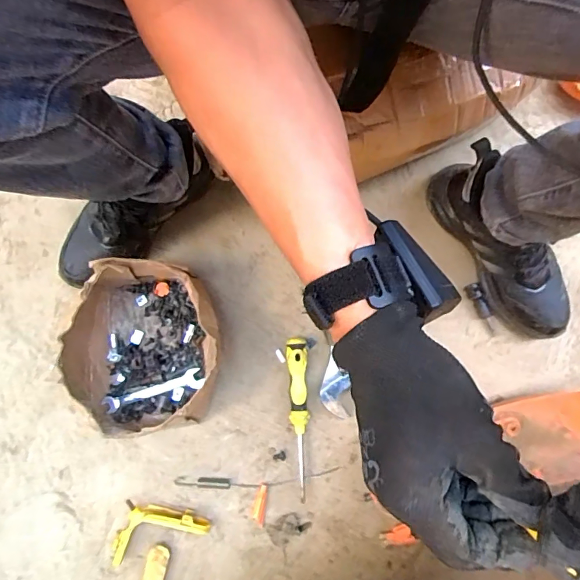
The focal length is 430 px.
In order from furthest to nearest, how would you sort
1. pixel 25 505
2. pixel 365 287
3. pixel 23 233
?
pixel 23 233, pixel 25 505, pixel 365 287

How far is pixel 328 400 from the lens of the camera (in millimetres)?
567

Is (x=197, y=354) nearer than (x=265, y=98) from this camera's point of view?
No

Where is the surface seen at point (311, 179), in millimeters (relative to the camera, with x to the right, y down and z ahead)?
(12, -62, 240)

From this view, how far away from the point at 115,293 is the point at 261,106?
43.3 centimetres

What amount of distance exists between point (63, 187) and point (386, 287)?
0.286 meters

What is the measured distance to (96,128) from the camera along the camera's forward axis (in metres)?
0.337

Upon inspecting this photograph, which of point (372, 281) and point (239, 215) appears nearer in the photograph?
point (372, 281)

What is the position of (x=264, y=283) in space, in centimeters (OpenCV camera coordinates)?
(-3.7, -0.9, 61.1)

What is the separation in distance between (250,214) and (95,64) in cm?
36.7

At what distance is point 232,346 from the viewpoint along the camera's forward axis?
587 millimetres

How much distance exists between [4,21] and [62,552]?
0.592 m

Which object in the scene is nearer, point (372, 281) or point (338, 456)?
point (372, 281)

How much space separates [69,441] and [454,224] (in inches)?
23.31

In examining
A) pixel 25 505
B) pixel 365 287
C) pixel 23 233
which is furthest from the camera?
pixel 23 233

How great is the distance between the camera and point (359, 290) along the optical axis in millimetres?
232

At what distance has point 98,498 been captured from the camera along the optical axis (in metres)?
0.554

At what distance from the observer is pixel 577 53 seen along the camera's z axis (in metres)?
0.285

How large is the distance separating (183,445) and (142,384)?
9.7 cm

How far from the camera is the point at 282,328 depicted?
0.610 m

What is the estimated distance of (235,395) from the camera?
0.580 metres

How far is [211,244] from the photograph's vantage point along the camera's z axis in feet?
2.023

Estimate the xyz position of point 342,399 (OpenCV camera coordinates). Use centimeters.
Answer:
(7.1, 14.6, 57.4)
